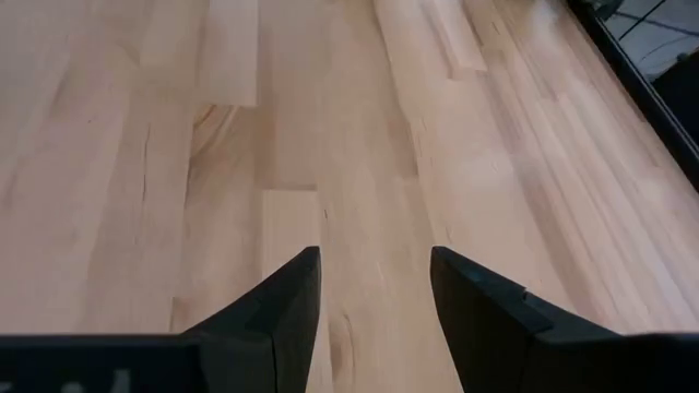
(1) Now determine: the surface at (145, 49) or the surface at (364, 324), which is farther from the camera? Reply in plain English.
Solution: The surface at (145, 49) is more distant.
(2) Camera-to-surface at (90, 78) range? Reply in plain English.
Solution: It's about 26 cm away.
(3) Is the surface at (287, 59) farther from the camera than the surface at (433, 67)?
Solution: Nope
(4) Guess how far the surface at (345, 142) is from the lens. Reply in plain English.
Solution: Around 30 cm.
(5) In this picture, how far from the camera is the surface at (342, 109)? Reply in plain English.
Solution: Estimated at 32 cm.
